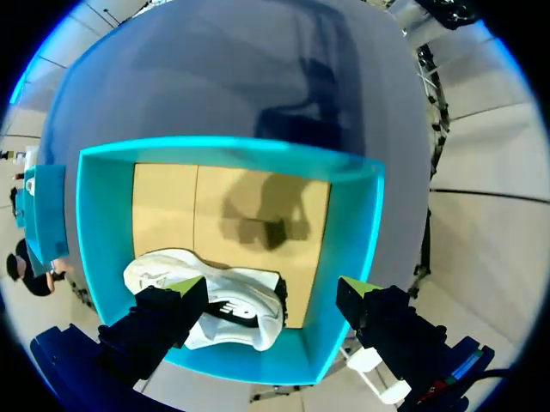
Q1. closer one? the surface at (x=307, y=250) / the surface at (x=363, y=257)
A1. surface at (x=363, y=257)

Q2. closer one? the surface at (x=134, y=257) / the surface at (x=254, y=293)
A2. surface at (x=254, y=293)

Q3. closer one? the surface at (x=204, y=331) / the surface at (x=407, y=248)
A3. surface at (x=204, y=331)

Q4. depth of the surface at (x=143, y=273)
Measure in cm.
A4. 22.4

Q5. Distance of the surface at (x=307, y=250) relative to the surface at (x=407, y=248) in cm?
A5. 22.1

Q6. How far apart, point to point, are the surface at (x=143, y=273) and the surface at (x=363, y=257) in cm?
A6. 30.6

